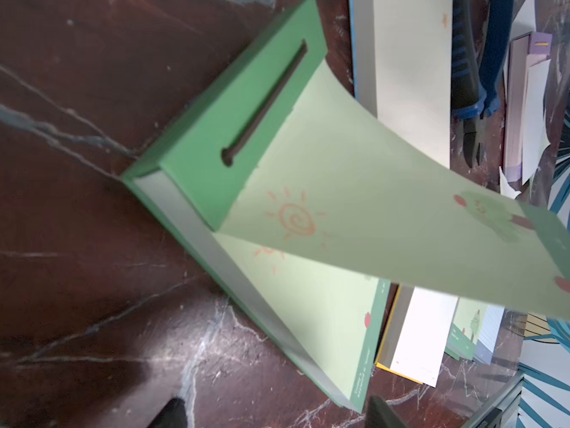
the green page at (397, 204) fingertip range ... 7.6 centimeters.
